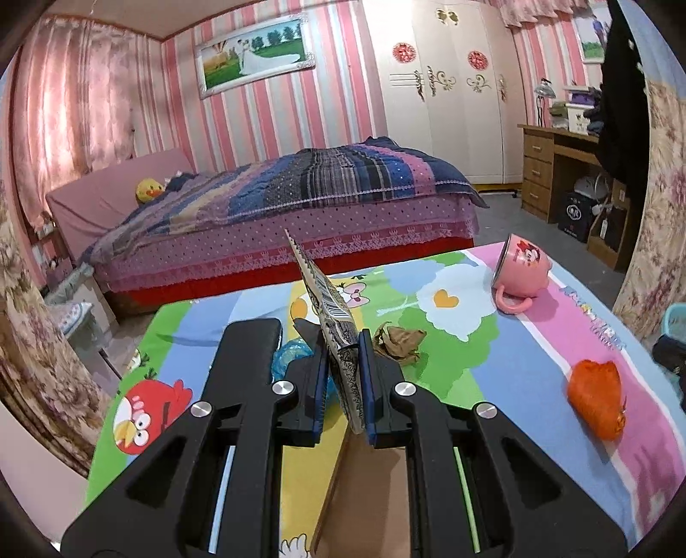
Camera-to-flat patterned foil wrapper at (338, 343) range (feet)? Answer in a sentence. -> It's 0.3 feet away.
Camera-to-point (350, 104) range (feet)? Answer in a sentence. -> It's 8.0 feet away.
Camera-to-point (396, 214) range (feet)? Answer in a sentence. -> It's 3.3 feet away.
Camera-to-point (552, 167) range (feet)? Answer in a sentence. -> It's 4.5 feet away.
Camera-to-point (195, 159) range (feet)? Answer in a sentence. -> It's 8.5 feet away.
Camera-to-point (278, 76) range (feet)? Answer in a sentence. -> It's 7.3 feet away.
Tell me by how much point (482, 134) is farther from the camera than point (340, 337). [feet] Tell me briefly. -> Estimated 6.4 feet.
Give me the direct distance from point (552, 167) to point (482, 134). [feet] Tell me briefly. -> About 3.0 feet.
